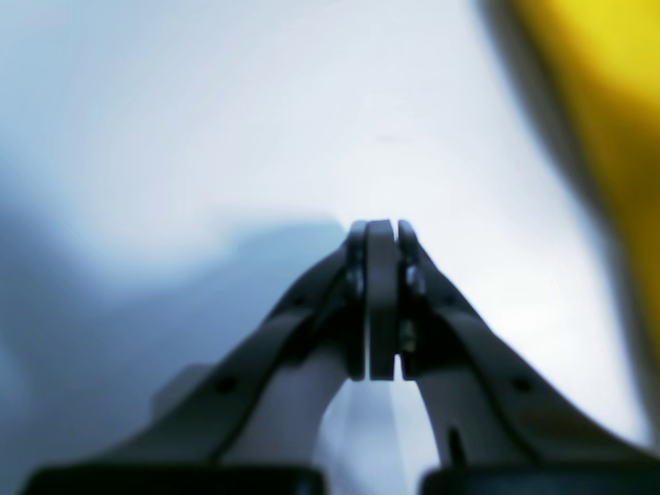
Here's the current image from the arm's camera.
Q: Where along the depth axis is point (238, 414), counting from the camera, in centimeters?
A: 5.9
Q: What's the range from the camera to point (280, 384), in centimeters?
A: 6.9
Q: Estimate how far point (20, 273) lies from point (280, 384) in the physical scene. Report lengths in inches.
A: 4.5
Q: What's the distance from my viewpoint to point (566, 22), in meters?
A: 0.128
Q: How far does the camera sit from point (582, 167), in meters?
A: 0.131
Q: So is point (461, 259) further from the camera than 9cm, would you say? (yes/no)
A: yes
